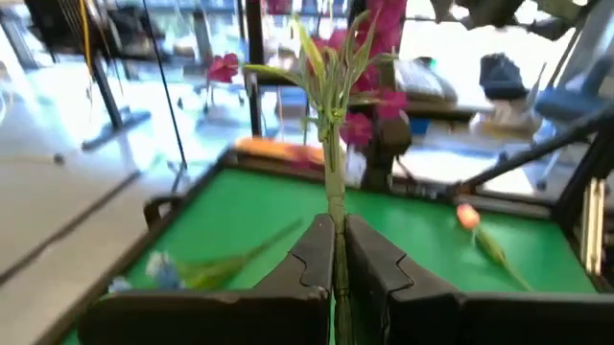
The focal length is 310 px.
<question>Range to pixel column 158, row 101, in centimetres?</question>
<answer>330.6</answer>
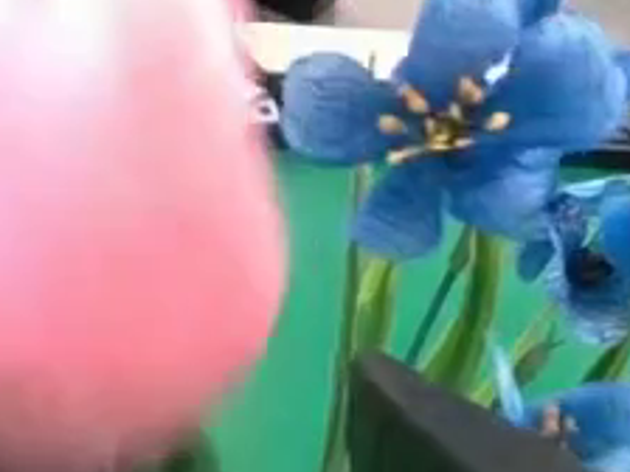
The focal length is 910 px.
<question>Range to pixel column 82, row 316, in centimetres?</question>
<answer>7.0</answer>
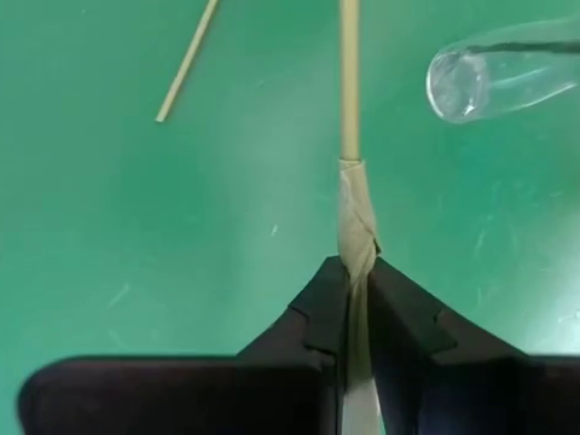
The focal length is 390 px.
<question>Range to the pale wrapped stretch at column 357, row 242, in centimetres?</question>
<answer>9.7</answer>
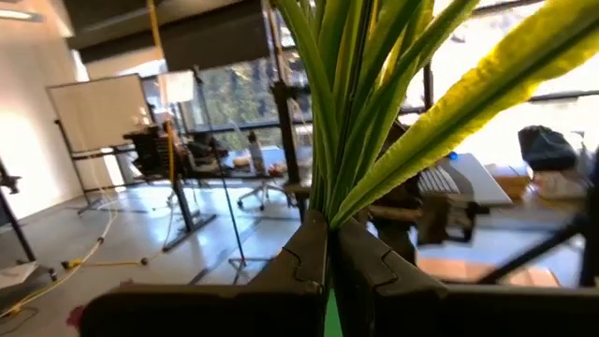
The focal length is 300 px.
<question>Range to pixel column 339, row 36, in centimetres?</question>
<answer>9.0</answer>
